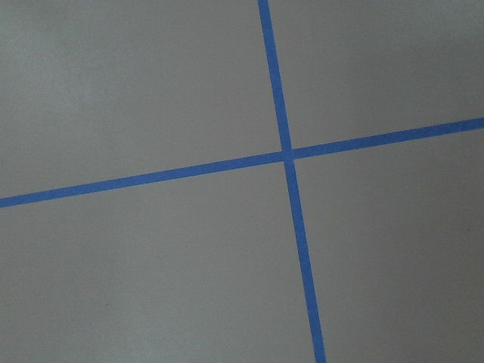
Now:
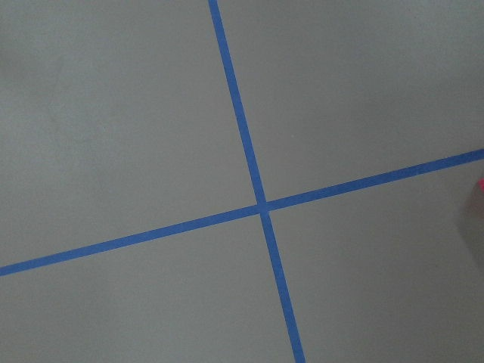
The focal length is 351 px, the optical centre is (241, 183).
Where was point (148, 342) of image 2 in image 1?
[156, 286]
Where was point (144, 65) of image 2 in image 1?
out of view
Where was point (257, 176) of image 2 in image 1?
[284, 121]
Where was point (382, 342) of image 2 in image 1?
[400, 303]
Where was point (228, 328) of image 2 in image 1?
[241, 277]
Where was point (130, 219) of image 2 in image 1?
[144, 157]
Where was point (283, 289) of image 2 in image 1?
[303, 242]
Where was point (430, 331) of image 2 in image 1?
[452, 295]
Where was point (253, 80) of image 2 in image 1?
[289, 13]
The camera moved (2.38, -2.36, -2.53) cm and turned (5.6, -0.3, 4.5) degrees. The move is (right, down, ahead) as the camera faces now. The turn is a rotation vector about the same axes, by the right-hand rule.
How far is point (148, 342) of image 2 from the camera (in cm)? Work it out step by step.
Same point in image 1: (156, 286)
Lens distortion: small
Corrected for the turn = (156, 286) rotated by (-5.6, 0.3, -4.5) degrees = (165, 331)
Disparity in x = 165 - 148 = 17 px
Pixels from centre = 165 - 241 = -76 px
Depth = (focal length * move right - pixels from centre * move ahead) / disparity = (351 * 2.38 - (-76) * (-2.53)) / 17 = (835.38 - 192.28) / 17 = 643.1 / 17 = 37.8 cm
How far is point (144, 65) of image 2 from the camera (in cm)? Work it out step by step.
Same point in image 1: out of view, so can't triangulate
Depth by eye: about 40.3 cm
